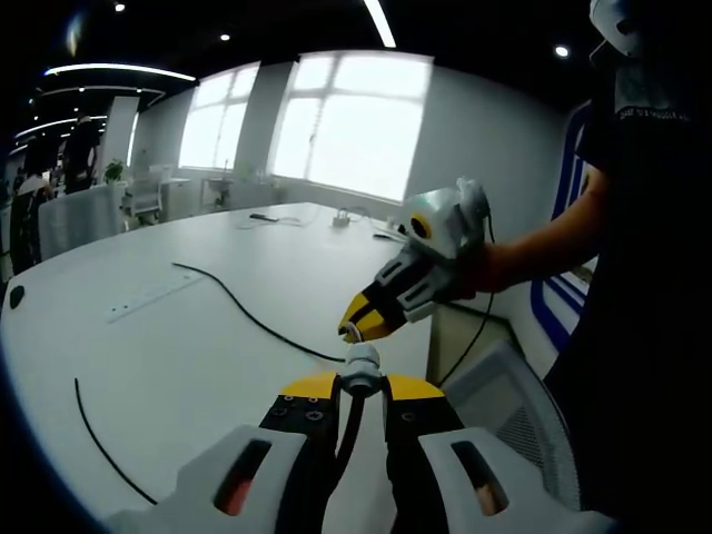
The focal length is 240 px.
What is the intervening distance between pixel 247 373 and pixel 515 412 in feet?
1.25

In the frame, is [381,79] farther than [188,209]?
No

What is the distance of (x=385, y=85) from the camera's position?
2056 millimetres

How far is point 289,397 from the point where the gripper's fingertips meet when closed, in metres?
0.04

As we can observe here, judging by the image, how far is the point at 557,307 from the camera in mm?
1362

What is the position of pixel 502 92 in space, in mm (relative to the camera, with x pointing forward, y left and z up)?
(1622, -1523, 1892)

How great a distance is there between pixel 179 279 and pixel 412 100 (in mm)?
2639

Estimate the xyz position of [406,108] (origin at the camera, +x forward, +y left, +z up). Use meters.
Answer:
(2.081, -0.507, 1.749)

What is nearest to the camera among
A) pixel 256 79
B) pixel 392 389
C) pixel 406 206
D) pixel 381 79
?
pixel 392 389

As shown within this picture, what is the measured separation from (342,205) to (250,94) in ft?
7.76

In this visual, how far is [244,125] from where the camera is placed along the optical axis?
265.4cm

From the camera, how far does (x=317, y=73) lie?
88.62 inches

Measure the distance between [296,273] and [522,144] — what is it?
8.209 ft

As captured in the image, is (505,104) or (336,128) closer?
(505,104)

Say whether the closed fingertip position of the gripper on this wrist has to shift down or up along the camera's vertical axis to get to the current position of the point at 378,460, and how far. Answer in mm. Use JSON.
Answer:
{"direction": "down", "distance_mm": 185}

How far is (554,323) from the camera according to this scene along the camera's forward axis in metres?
1.36

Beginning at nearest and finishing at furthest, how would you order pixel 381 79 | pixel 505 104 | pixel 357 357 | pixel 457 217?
pixel 357 357 < pixel 457 217 < pixel 505 104 < pixel 381 79

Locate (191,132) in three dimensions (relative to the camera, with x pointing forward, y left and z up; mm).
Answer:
(3066, 3220, 2623)

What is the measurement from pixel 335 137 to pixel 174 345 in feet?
8.92

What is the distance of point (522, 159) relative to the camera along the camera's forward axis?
1.79 meters

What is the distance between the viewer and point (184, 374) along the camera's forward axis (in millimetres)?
259

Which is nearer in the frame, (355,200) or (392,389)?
(392,389)

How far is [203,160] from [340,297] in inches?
164.79

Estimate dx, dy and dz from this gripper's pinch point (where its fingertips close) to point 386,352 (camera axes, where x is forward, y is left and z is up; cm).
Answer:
(32.9, -4.9, -10.5)

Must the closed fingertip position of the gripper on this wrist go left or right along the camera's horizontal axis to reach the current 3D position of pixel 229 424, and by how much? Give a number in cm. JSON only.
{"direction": "left", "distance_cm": 17.1}

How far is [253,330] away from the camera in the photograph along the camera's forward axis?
408mm

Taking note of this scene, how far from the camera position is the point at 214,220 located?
39.90 inches
